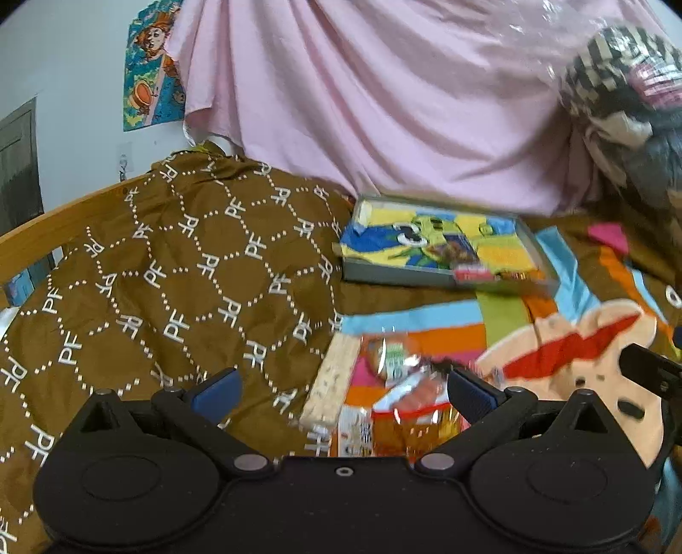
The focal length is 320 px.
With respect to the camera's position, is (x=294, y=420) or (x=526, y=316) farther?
(x=526, y=316)

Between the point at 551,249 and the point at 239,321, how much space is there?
56.2 cm

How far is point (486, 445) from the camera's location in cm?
6.3

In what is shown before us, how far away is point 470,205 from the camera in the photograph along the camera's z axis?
0.614 m

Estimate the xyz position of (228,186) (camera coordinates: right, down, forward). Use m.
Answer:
(-0.180, -0.165, 0.448)

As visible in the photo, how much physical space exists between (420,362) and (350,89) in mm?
530

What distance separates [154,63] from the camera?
1.758 feet

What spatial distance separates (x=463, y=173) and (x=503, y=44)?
342 mm

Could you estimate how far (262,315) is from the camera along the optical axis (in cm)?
38.3

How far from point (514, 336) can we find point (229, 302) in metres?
0.386

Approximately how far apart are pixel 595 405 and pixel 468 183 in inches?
24.51

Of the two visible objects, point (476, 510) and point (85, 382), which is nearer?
point (476, 510)

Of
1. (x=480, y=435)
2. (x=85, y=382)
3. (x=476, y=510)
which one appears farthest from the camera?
(x=85, y=382)

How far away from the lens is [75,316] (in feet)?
0.765

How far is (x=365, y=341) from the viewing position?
0.385m

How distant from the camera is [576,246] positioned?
46.8 centimetres

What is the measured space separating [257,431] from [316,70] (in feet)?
2.077

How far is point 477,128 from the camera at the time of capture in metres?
0.566

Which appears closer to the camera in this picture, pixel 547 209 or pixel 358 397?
pixel 358 397

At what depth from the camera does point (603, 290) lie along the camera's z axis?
39.9 cm

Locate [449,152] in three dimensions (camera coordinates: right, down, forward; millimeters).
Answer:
(216, -292, 587)

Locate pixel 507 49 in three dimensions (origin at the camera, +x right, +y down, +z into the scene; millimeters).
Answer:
(359, -542, 479)

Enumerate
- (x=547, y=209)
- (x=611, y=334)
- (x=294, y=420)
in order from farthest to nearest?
(x=547, y=209), (x=611, y=334), (x=294, y=420)
